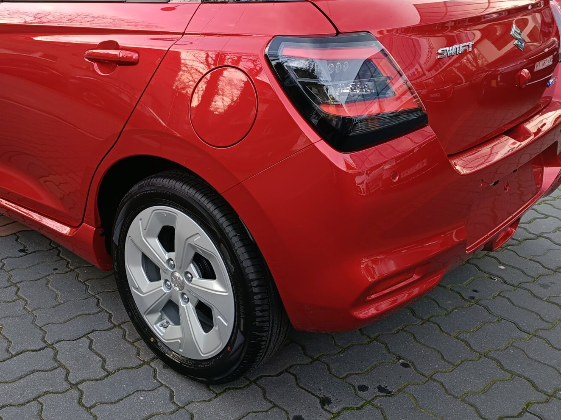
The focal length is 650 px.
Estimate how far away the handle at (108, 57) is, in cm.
180.7
